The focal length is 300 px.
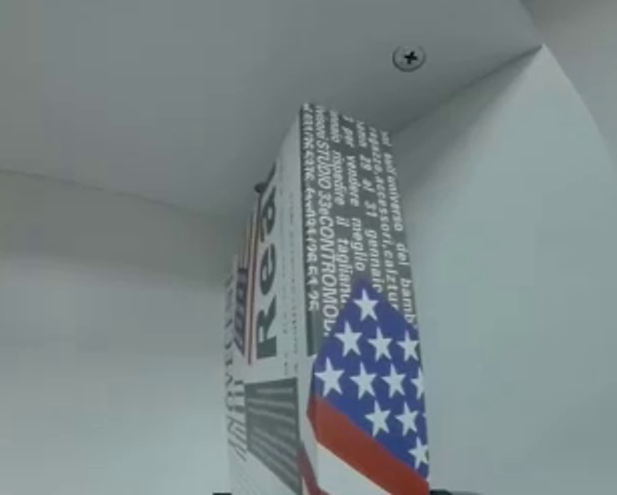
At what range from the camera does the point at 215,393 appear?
0.606 ft

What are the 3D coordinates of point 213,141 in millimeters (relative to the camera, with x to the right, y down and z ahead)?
(-56, -64, 183)

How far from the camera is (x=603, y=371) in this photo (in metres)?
0.073

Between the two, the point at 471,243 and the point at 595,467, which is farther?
the point at 471,243

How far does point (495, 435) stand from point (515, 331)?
0.153 feet

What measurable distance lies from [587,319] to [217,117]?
19.6cm

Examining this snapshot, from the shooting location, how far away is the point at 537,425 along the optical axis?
0.277 feet

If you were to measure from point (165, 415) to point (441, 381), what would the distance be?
6.53 inches

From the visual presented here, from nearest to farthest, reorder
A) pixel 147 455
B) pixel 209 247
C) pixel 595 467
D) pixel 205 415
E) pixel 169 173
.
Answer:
pixel 595 467
pixel 147 455
pixel 205 415
pixel 169 173
pixel 209 247

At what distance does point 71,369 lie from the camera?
13.9 centimetres

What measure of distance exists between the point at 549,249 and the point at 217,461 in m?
0.224

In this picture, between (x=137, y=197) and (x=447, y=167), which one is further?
(x=137, y=197)

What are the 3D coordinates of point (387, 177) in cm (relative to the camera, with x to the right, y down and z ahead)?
(2.4, -2.2, 9.5)

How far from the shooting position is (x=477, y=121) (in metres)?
0.146

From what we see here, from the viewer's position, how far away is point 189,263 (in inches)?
8.47

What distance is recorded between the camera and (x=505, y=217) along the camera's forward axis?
12.4cm

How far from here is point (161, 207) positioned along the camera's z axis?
219 mm

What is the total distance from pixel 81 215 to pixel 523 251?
0.810 feet

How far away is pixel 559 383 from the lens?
0.084 meters

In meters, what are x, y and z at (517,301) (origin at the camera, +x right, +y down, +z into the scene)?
(0.087, 0.018, 0.109)

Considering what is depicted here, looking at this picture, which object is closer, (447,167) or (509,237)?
(509,237)

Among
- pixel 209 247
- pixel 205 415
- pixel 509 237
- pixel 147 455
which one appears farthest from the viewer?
pixel 209 247

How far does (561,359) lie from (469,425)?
0.169 feet
